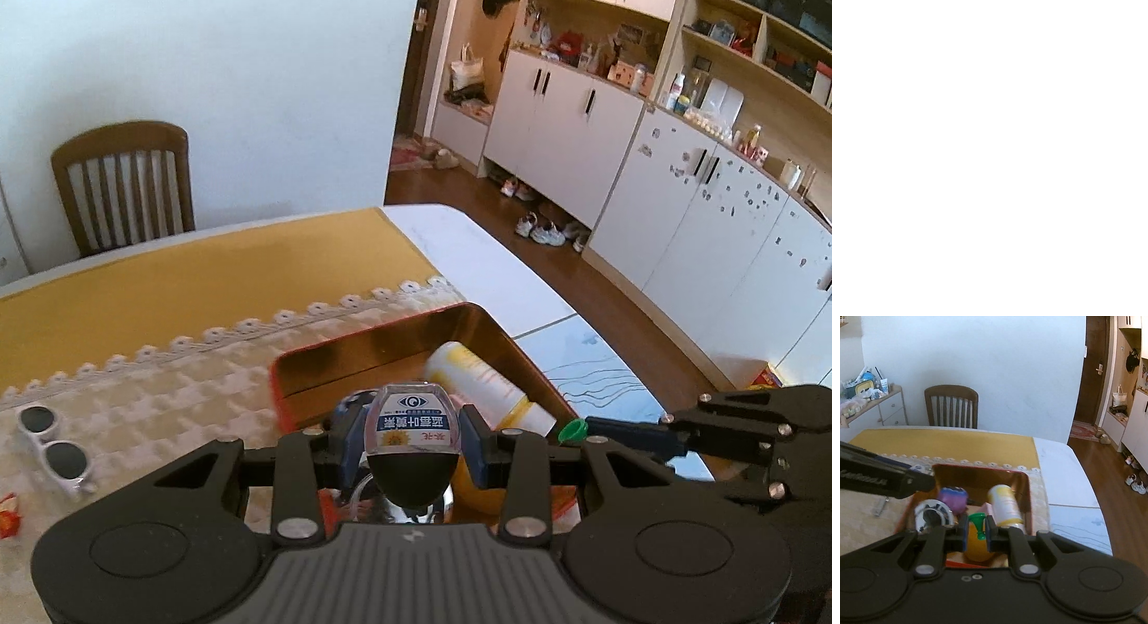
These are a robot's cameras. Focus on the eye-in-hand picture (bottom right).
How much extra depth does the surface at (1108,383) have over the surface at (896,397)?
~103.5 cm

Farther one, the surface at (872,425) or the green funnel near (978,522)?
the surface at (872,425)

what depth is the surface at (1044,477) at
~39.8 cm

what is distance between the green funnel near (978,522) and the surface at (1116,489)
~187.5 cm

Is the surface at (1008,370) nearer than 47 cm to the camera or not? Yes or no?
no

